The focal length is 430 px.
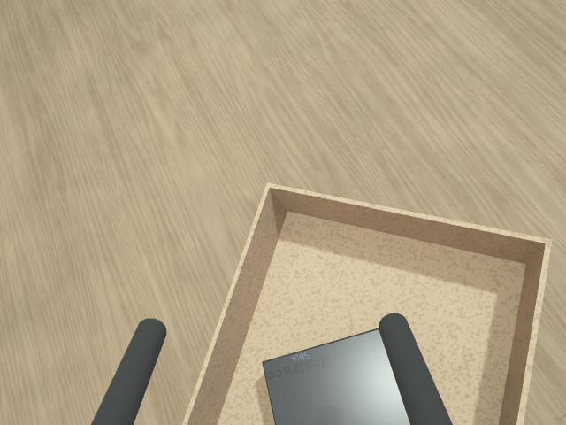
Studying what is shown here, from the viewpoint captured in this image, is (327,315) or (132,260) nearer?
(327,315)

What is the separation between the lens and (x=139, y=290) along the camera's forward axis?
0.274 m

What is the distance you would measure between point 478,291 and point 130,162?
0.789ft

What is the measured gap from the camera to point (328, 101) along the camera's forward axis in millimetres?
285

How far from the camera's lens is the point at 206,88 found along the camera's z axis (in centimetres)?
31.7

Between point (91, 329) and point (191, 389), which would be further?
point (91, 329)

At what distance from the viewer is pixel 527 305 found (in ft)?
0.628

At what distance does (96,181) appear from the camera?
31.6 centimetres

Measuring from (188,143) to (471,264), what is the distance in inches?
7.73

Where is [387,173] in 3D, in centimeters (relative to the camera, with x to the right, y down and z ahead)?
(6.2, -2.3, 25.6)

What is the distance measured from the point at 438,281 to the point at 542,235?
0.188 feet

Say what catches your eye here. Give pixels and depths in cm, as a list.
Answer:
- box (336, 384): 19.8 cm
- tray (364, 277): 23.5 cm

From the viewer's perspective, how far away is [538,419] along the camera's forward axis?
195 millimetres

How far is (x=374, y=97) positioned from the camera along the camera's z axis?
27.6 centimetres

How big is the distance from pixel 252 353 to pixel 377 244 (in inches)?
3.57

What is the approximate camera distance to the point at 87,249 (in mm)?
297

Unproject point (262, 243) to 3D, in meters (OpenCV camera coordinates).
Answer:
(-0.011, 0.017, 0.236)

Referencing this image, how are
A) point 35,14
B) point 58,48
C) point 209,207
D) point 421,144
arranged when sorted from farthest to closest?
point 35,14
point 58,48
point 209,207
point 421,144
